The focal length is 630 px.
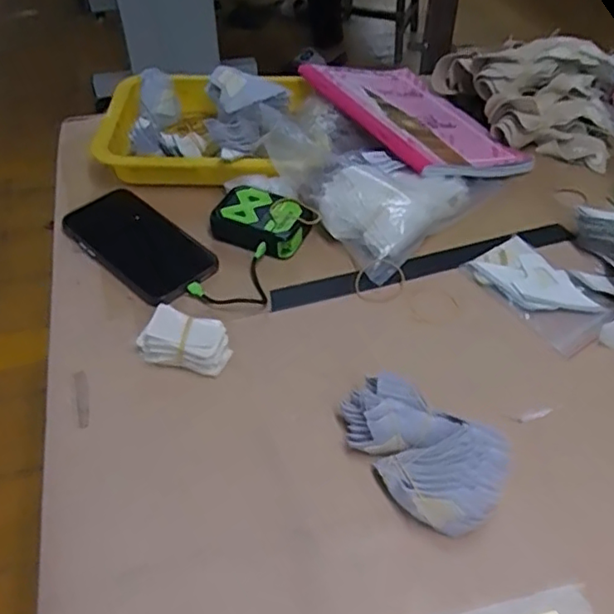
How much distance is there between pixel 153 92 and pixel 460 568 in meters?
0.592

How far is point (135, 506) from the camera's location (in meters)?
0.448

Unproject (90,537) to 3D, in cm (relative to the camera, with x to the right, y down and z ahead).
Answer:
(-14.8, 15.8, 43.1)

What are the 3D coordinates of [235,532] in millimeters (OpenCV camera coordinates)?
(-50, 157, 437)

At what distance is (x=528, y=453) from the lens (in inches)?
18.48

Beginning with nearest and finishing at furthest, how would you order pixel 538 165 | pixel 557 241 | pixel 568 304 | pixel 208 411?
pixel 208 411, pixel 568 304, pixel 557 241, pixel 538 165

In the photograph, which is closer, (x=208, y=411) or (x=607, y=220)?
(x=208, y=411)

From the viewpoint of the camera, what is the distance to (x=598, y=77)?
714mm

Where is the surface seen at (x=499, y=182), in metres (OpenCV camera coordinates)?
(0.209, -0.135, 0.677)

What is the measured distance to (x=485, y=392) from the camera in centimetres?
50.7

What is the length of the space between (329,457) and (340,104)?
0.403 metres

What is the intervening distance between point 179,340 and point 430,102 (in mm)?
451

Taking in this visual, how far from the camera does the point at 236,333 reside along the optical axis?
0.548 m

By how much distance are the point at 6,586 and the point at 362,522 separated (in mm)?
897

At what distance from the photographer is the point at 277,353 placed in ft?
1.754

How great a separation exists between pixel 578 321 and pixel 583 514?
17.7 centimetres

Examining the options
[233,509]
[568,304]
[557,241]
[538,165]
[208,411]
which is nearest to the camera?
[233,509]

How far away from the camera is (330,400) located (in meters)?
0.503

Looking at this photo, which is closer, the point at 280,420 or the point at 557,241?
the point at 280,420

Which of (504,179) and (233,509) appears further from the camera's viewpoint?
(504,179)

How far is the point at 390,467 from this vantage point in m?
0.449

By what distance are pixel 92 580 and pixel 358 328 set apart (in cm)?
28.3

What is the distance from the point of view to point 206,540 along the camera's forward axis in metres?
0.435
